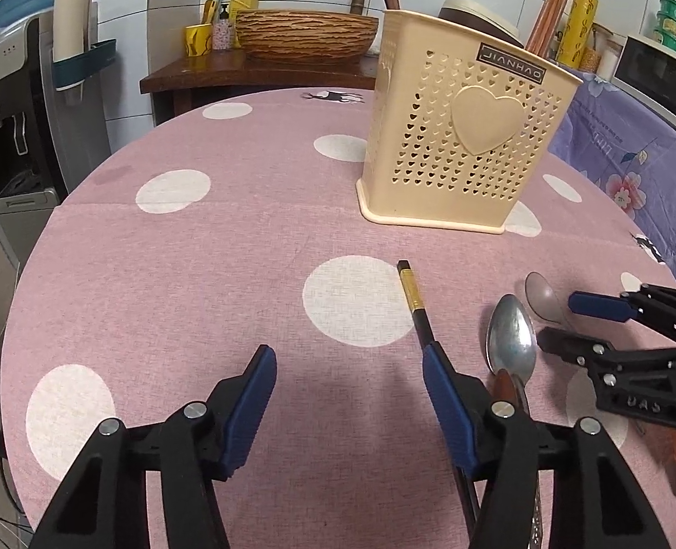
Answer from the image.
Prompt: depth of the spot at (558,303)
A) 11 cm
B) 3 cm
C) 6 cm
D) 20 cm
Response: D) 20 cm

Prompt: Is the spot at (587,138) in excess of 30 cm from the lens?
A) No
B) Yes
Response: B) Yes

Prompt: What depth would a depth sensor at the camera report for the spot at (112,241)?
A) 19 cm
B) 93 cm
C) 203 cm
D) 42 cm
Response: A) 19 cm

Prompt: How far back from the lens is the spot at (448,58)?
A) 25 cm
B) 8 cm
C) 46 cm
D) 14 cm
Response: D) 14 cm

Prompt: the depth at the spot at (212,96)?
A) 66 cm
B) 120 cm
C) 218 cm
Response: A) 66 cm

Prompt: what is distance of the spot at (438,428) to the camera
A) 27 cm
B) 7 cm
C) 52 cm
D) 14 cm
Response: D) 14 cm

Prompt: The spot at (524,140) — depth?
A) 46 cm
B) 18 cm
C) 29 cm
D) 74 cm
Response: B) 18 cm

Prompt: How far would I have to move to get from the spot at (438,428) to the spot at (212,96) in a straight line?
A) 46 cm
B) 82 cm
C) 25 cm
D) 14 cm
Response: B) 82 cm

